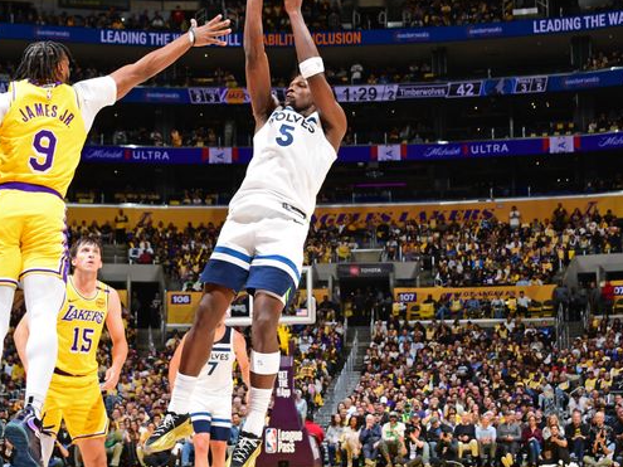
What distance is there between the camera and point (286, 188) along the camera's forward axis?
24.4 feet

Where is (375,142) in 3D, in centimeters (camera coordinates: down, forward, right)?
(-396, 4814, 281)

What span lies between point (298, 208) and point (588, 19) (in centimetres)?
4142

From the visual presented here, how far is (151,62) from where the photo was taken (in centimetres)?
761

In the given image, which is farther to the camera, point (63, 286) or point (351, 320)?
point (351, 320)

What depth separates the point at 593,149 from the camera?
149 feet

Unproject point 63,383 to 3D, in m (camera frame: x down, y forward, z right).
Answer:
(1.23, 9.10, -2.04)

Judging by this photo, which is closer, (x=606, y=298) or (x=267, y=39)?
(x=606, y=298)

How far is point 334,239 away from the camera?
147 ft

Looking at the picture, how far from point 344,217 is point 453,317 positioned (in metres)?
10.4

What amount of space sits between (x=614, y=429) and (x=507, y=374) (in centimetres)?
614

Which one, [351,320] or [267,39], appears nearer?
[351,320]

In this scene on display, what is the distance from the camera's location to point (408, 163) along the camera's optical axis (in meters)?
50.3

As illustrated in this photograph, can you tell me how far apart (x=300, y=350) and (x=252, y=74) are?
26.5 meters

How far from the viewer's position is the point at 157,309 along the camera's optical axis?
39.7 meters

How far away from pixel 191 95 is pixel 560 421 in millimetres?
25586

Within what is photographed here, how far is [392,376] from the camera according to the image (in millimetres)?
31899

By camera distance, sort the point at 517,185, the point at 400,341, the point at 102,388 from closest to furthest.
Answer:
the point at 102,388 → the point at 400,341 → the point at 517,185

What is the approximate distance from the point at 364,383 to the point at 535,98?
22.9 m

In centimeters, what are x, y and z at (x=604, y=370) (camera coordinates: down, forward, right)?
(376, 3042, 804)

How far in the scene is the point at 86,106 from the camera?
7.37m

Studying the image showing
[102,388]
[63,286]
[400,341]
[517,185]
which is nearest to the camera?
[63,286]

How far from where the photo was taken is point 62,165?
704 centimetres
